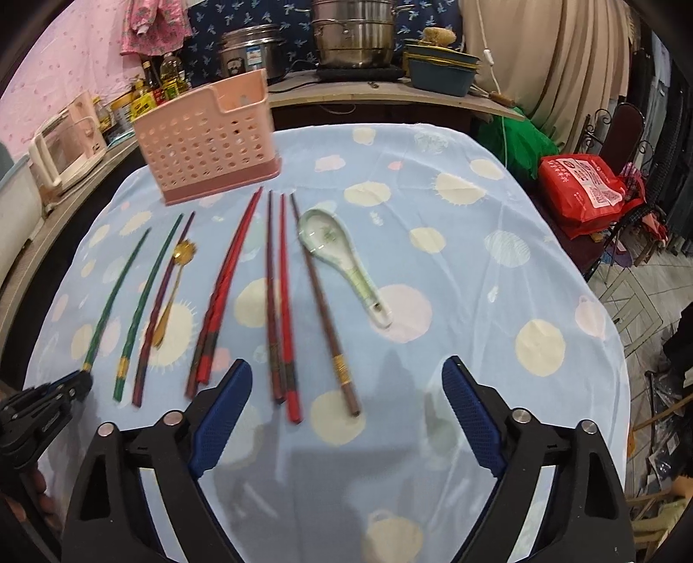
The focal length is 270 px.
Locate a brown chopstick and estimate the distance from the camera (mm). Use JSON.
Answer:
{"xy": [329, 321], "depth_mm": 188}

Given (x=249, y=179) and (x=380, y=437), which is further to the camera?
(x=249, y=179)

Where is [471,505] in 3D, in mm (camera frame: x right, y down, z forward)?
(71, 124, 106)

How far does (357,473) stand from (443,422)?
0.06 metres

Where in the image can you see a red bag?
(585, 191)

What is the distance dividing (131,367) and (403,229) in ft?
0.91

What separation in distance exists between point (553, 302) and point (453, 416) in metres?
0.13

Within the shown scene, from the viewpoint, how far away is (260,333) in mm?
187

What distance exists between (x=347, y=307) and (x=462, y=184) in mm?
209

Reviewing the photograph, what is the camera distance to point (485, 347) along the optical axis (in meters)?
0.17

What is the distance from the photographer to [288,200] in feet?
0.93

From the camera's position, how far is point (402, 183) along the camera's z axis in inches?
11.31

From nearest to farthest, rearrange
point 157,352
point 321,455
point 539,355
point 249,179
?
point 321,455
point 539,355
point 157,352
point 249,179

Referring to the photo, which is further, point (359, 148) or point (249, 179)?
point (359, 148)

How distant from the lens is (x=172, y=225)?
280 millimetres

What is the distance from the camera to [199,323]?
0.19 meters

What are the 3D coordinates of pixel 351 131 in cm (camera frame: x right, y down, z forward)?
(0.5, -24.1, 35.5)

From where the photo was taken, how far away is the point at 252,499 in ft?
0.38

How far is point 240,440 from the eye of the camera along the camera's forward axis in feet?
0.46
